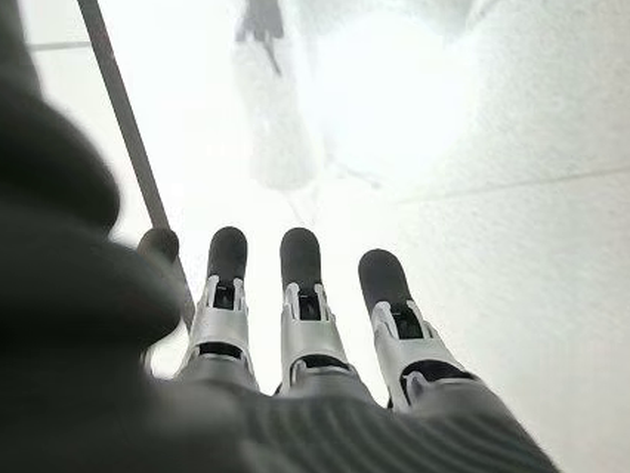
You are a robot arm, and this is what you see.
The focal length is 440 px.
**Compute the norm of the vector from pixel (487, 8) to pixel (513, 349). Report lengths in cm.**
46.5

**What is the distance between the camera and pixel (487, 8) in cm?**
53.3

**What's the camera's distance to pixel (562, 389) in cm?**
74.6

**What distance separates pixel (513, 349) from the camera in cm?**
72.0

**Say whether pixel (261, 182) is located less than 30 cm from the camera that shot this. Answer yes or no.**
No

**Say how far pixel (261, 182) is from pixel (505, 92). Report lengths in cm.**
30.6

**Of pixel (614, 64) and pixel (542, 368), which lies nearer to the camera?**
pixel (614, 64)

**How much distance separates the camera from pixel (505, 92) in cm?**
57.1

